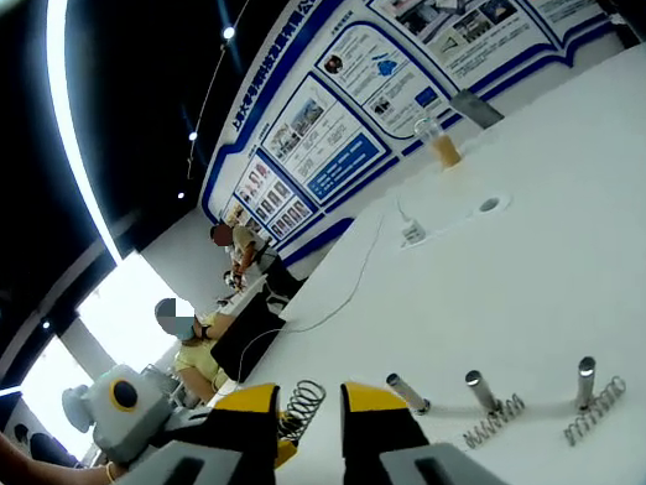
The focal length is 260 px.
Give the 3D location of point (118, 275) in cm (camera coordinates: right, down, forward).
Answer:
(-348.7, 48.9, 341.4)

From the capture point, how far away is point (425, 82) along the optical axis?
1649mm

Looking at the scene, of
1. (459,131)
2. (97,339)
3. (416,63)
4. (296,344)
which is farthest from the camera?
(97,339)

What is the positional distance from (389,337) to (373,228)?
1.819 feet

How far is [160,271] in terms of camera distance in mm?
3960

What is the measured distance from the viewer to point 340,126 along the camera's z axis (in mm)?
2311

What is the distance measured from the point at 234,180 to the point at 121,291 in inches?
106.13

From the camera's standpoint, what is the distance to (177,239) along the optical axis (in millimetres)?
4365

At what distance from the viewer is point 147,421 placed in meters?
0.13

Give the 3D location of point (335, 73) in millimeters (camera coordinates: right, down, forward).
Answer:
(129, -1500, 1955)

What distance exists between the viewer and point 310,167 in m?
2.84

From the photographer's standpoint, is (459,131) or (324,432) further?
(459,131)

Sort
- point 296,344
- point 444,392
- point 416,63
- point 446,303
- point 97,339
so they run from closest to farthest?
point 444,392 < point 446,303 < point 296,344 < point 416,63 < point 97,339

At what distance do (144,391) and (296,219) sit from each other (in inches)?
135.27

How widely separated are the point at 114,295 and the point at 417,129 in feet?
15.42

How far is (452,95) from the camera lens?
1.61 metres

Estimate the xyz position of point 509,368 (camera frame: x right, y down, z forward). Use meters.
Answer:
(0.159, 0.101, 0.158)

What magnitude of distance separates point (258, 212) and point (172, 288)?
81.82 inches

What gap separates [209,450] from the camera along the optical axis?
0.150 ft

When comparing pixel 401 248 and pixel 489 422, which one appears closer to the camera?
pixel 489 422

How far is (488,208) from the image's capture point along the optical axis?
386 mm

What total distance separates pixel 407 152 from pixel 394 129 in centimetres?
24.4

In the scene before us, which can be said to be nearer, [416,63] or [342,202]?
[416,63]
